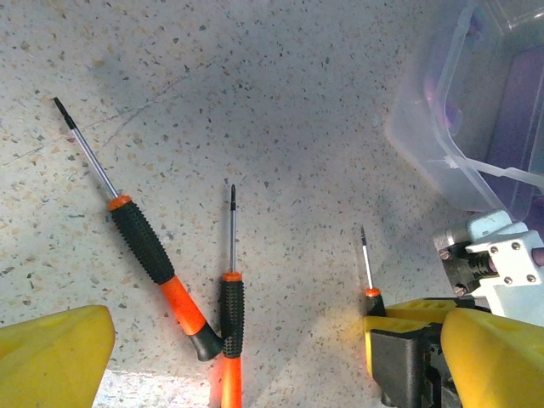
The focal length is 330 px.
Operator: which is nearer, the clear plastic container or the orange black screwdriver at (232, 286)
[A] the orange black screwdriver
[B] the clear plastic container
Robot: [A]
